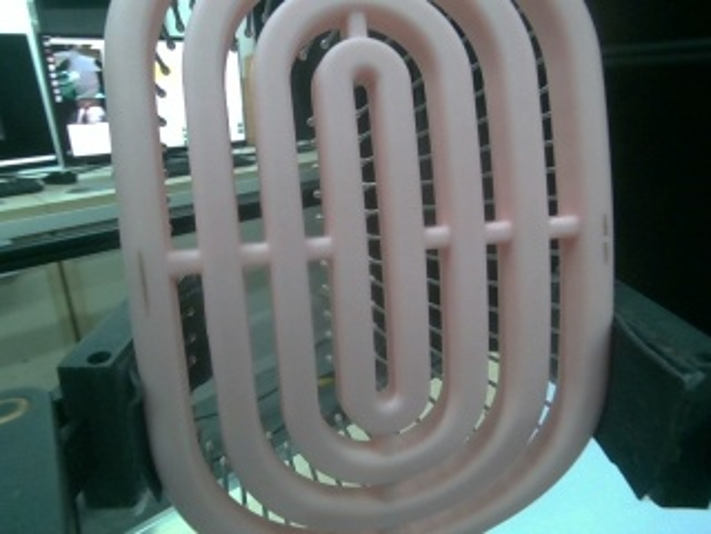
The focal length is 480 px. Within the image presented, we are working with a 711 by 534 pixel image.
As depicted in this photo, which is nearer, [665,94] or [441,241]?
[441,241]

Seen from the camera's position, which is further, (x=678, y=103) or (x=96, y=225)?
(x=96, y=225)

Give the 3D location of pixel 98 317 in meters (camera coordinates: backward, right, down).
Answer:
(-1.251, -0.691, 0.135)

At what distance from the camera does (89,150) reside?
1.396m

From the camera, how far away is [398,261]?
2.47 inches

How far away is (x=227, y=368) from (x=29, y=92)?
1600 millimetres

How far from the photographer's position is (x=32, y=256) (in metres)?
0.774

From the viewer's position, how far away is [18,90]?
1.269 metres

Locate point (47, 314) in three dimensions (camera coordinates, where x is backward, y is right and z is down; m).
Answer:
(-1.153, -0.771, 0.120)

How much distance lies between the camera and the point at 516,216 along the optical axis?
0.215ft

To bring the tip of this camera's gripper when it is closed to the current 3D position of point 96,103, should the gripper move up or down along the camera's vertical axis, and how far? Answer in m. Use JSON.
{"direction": "up", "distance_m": 0.494}

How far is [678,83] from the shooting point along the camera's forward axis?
79.4 cm

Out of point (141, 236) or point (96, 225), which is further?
point (96, 225)

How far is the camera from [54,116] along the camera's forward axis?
132.8 centimetres

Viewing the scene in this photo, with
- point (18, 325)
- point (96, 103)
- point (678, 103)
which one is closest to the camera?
point (678, 103)

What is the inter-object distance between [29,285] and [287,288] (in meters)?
1.306

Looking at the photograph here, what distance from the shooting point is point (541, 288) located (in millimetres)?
67

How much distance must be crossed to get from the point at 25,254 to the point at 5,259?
0.096 ft

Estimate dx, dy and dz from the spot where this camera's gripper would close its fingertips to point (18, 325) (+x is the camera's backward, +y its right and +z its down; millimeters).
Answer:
(-998, -820, 136)

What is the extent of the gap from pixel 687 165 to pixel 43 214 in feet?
4.170

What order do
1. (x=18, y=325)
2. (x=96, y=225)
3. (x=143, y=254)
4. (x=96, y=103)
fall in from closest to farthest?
(x=143, y=254), (x=96, y=225), (x=18, y=325), (x=96, y=103)

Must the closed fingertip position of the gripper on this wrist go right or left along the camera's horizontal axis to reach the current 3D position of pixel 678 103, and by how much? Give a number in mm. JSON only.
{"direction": "right", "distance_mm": 514}

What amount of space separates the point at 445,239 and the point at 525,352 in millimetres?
20

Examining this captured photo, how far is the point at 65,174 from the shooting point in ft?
4.376

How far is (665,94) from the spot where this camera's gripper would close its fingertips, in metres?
0.915

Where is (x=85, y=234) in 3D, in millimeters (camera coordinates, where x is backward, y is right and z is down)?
(-829, -483, -58)

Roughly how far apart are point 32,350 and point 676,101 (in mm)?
1447
